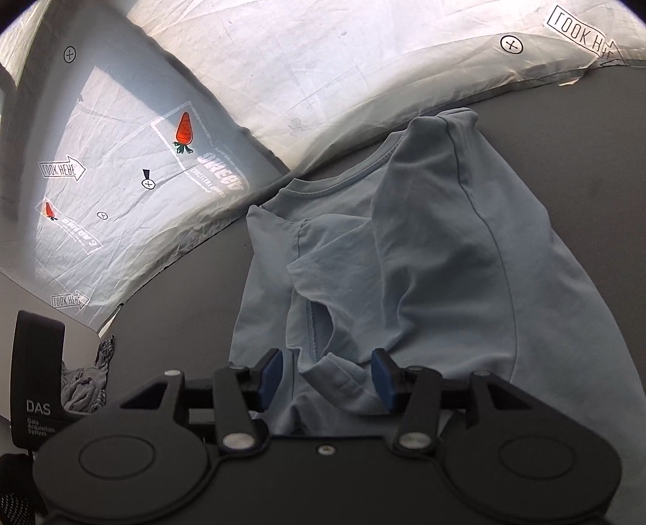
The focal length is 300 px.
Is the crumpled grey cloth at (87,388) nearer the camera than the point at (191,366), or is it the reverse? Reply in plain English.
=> Of the crumpled grey cloth at (87,388) and the point at (191,366), the one in front from the camera's view is the point at (191,366).
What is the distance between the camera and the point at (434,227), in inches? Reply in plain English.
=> The point at (434,227) has a depth from the camera of 7 inches.
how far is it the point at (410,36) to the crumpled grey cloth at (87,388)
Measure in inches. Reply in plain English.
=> From the point at (410,36) to the crumpled grey cloth at (87,388) it is 34 inches.
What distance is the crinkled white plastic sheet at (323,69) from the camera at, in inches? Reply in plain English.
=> The camera sees the crinkled white plastic sheet at (323,69) at a depth of 11 inches.
